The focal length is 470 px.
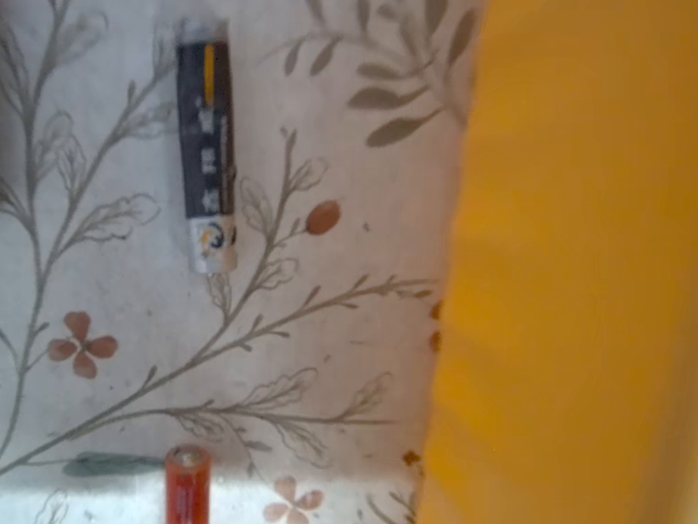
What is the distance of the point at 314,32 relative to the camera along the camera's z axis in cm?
9.7

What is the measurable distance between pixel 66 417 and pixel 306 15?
9.3cm

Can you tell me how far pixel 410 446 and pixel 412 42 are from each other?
83mm

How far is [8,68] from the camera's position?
79 millimetres

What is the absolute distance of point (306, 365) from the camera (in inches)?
4.19

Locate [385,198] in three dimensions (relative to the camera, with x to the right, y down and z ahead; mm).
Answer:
(6, -12, 107)

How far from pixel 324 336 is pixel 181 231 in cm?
3.8

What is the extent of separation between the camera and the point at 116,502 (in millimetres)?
97

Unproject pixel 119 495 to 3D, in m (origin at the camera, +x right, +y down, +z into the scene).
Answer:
(-0.053, 0.051, 0.096)

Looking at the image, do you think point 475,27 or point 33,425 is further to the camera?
point 475,27

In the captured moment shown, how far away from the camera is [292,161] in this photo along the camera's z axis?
0.099 metres

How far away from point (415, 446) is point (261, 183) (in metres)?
0.069

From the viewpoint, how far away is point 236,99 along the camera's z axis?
9.4cm

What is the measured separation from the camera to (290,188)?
0.100 metres

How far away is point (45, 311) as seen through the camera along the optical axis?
8.6 cm

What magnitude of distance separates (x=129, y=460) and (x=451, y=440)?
0.074 meters

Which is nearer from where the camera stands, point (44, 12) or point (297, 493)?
point (44, 12)

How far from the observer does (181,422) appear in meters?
0.099

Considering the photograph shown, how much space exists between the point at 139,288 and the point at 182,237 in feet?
0.045

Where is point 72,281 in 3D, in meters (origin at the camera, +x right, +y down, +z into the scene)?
(-0.057, 0.003, 0.088)
